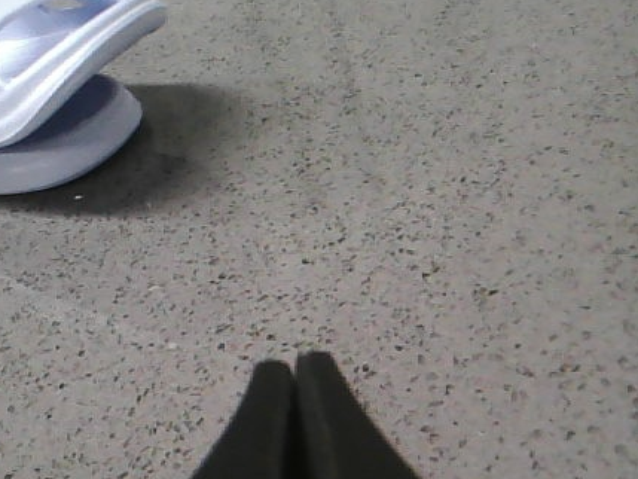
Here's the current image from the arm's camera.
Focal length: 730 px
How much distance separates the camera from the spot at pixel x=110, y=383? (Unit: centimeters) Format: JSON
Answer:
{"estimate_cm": 24.5}
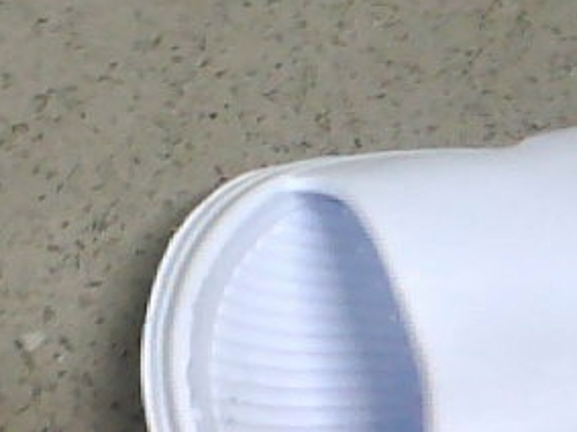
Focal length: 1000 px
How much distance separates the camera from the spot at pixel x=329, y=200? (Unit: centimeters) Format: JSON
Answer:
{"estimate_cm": 21.8}
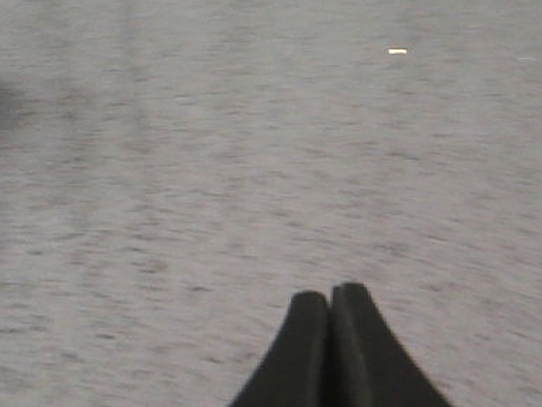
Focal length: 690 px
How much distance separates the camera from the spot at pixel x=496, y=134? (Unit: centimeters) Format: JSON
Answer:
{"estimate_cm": 32.4}
